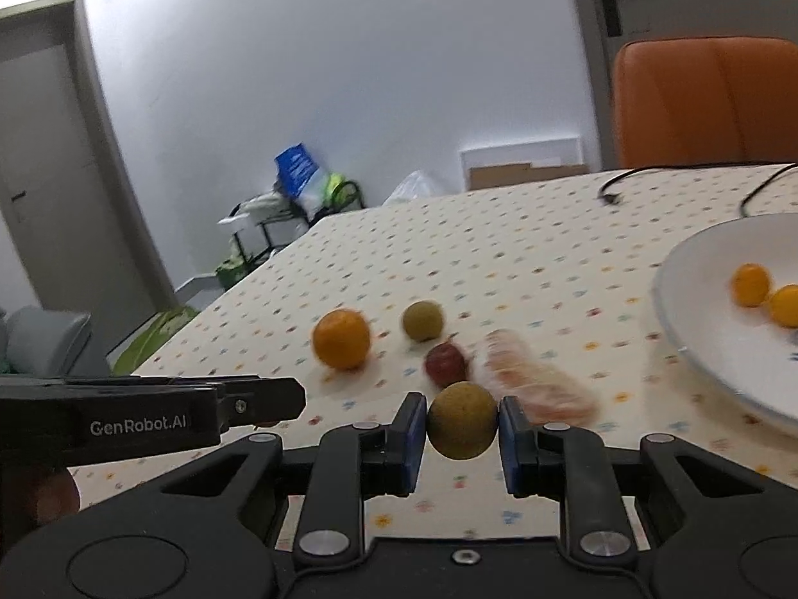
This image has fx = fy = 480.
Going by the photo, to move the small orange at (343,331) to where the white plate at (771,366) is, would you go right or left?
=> right
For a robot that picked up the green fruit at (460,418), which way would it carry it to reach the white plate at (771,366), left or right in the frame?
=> right
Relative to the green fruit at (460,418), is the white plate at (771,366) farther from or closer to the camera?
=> farther
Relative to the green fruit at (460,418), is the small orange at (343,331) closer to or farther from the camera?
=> farther
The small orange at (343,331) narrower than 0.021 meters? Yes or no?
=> no
